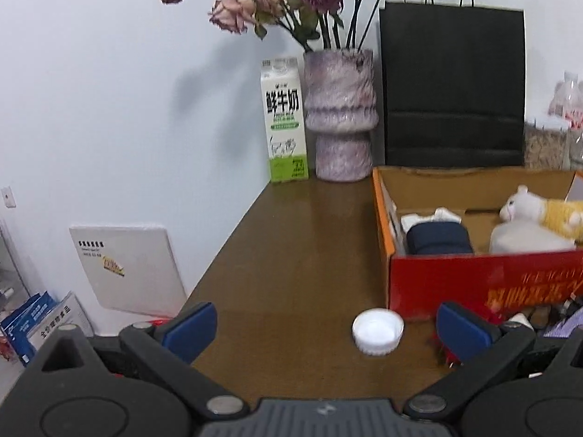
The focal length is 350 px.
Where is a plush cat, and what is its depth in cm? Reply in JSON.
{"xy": [549, 212], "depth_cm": 35.5}
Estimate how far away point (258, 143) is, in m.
0.744
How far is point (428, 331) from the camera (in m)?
0.282
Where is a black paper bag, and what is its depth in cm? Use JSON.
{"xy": [454, 85], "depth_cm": 53.8}
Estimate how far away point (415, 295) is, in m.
0.277
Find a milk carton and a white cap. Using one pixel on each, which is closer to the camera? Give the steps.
Milk carton: pixel (285, 122), depth ≈ 61.6 cm
White cap: pixel (377, 333), depth ≈ 26.5 cm
Depths: 26.5 < 61.6
Answer: white cap
